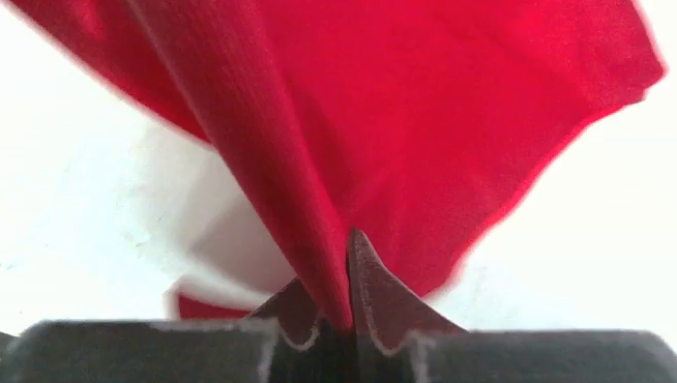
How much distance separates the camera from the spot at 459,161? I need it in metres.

0.259m

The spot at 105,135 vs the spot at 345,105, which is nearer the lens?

The spot at 105,135

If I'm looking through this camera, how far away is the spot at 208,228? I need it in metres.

0.204m

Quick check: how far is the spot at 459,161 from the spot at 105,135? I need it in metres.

0.183m

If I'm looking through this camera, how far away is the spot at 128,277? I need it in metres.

0.189m

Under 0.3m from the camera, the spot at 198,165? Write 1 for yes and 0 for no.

1

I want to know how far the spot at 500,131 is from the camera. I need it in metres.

0.268m

